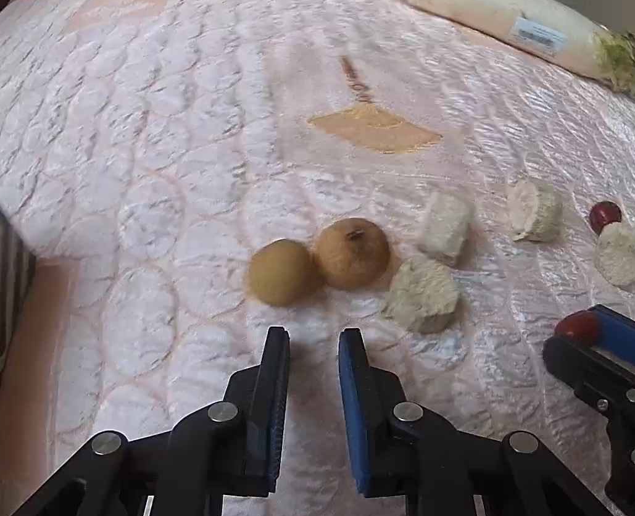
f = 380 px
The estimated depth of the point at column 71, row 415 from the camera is 10.4 centimeters.
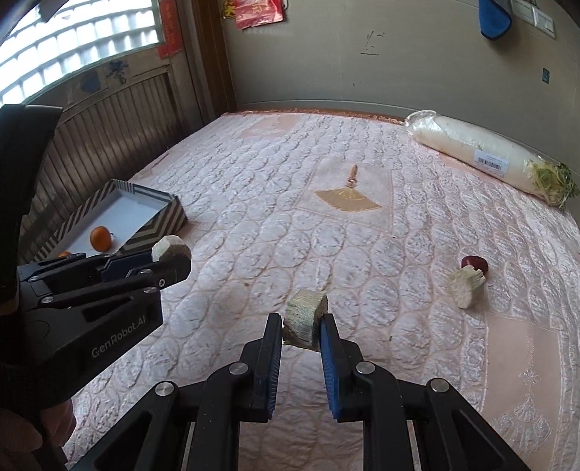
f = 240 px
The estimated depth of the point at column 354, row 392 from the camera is 6.4 centimeters.
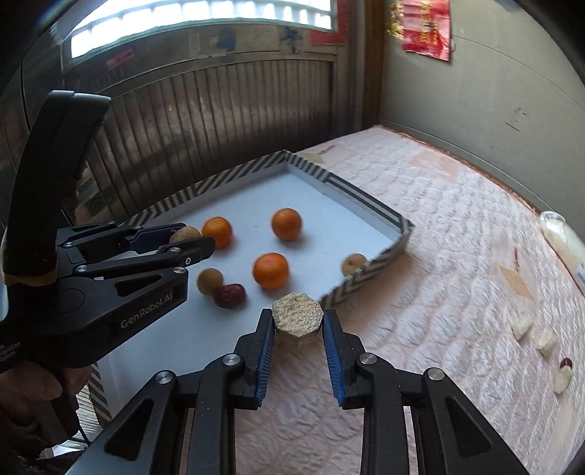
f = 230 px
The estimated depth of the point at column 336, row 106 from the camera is 54.4 centimeters.
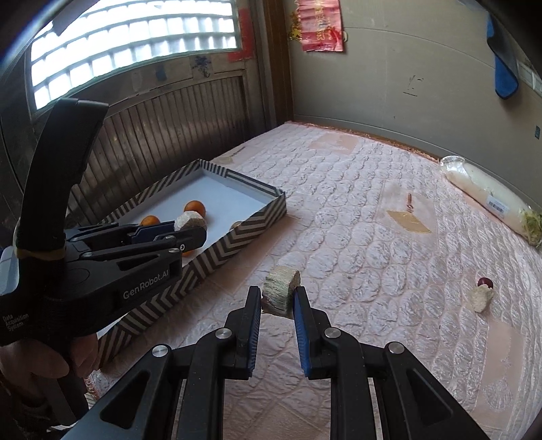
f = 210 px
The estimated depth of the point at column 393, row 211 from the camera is 27.3 centimeters.
